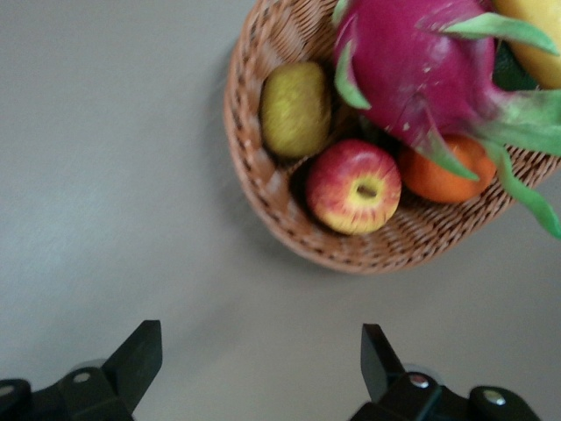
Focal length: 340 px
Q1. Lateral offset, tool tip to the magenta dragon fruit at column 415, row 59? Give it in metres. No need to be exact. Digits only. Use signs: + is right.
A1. 0.09

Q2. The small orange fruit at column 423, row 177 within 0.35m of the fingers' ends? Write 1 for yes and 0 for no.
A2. 1

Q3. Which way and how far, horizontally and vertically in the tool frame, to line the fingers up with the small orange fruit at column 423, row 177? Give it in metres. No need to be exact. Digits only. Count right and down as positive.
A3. [0.12, -0.08]

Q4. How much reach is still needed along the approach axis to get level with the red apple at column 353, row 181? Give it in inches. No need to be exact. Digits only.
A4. 3

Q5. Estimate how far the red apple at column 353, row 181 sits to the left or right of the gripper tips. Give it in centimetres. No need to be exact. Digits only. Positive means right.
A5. 6

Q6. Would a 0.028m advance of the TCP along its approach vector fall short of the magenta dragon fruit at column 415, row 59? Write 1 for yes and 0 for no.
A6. 1

